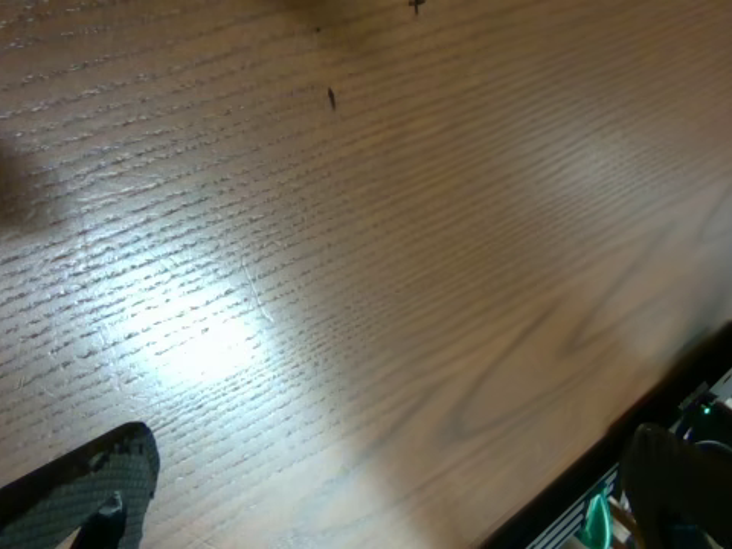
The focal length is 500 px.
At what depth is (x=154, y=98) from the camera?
0.122 metres

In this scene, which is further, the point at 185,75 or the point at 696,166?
the point at 696,166

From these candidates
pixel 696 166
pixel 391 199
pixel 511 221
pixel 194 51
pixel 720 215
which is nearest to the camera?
pixel 194 51

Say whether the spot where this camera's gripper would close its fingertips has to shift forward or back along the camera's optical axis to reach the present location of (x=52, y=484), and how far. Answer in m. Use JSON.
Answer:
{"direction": "back", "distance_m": 0.026}

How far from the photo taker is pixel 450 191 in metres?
0.188

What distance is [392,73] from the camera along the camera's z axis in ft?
0.503

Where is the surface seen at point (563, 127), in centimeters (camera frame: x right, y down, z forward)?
(8.5, -6.3, 20.8)

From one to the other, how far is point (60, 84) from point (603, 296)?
28.6 centimetres

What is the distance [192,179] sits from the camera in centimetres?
13.5

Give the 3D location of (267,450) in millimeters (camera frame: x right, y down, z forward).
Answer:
(-38, 69, 195)

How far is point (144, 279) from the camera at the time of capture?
13.9 cm

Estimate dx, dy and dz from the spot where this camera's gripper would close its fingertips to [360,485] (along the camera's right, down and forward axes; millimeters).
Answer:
(-7, 68, 144)

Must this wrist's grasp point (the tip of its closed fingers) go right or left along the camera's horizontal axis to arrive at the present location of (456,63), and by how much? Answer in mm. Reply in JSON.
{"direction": "right", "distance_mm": 26}

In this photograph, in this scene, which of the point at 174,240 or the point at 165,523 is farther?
the point at 165,523

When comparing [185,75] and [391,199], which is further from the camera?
[391,199]

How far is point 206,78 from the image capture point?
12.6cm

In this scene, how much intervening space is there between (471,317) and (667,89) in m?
0.152

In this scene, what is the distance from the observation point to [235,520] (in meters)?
0.201

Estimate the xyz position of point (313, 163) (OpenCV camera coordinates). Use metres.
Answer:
(-0.016, -0.034, 0.152)

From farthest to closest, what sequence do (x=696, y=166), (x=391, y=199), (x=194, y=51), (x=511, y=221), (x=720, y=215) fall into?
(x=720, y=215)
(x=696, y=166)
(x=511, y=221)
(x=391, y=199)
(x=194, y=51)

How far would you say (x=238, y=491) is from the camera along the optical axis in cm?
19.6

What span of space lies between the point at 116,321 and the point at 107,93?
60 mm

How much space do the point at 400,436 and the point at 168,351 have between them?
0.129 metres

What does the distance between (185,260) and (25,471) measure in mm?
75

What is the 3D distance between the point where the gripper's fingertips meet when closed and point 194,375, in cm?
8.9

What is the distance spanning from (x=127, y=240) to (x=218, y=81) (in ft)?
0.156

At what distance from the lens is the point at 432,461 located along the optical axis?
0.876 ft
